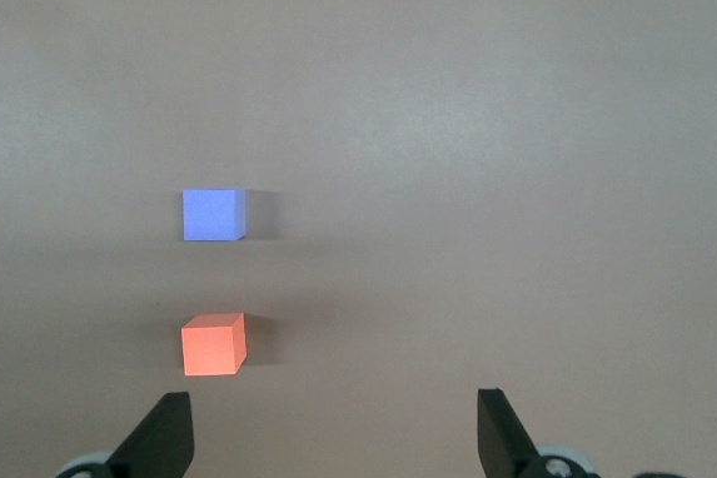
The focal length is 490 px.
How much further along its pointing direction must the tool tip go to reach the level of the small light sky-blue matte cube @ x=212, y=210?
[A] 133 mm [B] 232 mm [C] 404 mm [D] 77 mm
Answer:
C
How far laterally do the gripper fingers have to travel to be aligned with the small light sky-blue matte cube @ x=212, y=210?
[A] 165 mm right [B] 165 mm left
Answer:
B
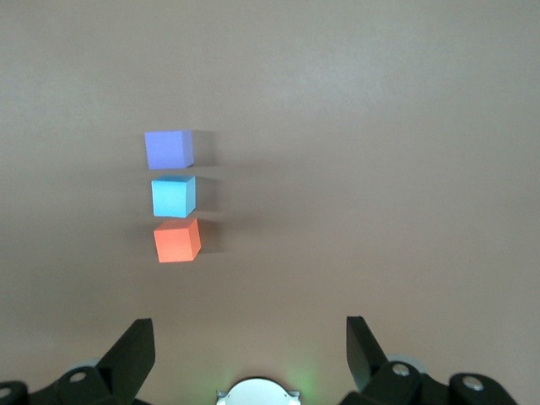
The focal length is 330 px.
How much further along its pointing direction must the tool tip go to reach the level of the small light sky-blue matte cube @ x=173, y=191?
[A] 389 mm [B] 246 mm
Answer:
A
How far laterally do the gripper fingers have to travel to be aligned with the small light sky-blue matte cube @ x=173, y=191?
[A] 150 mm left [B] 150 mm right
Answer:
A
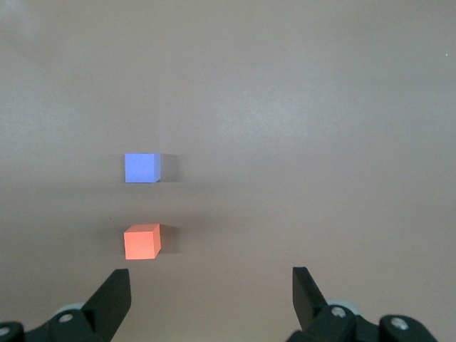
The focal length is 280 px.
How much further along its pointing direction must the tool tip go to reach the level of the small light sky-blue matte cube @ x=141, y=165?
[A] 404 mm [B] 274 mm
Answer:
A
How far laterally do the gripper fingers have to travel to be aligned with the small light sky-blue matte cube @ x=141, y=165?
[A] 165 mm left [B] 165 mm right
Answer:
A
